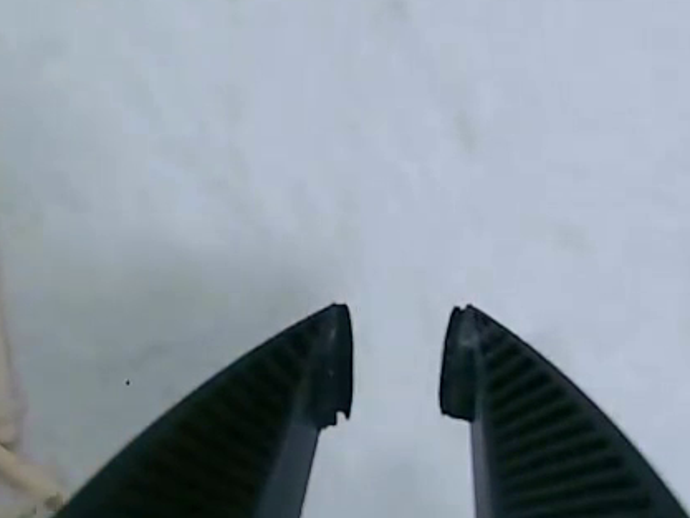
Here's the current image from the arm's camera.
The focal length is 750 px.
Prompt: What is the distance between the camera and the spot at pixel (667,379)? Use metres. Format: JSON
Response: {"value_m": 0.171}

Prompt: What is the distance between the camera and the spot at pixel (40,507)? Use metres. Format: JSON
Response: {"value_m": 0.191}

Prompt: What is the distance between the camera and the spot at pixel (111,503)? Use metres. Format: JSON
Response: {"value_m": 0.089}

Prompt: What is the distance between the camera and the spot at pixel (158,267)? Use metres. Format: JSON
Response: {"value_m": 0.186}

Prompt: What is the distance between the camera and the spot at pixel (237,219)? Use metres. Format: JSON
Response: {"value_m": 0.183}

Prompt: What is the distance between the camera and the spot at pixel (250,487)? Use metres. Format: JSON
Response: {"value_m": 0.093}

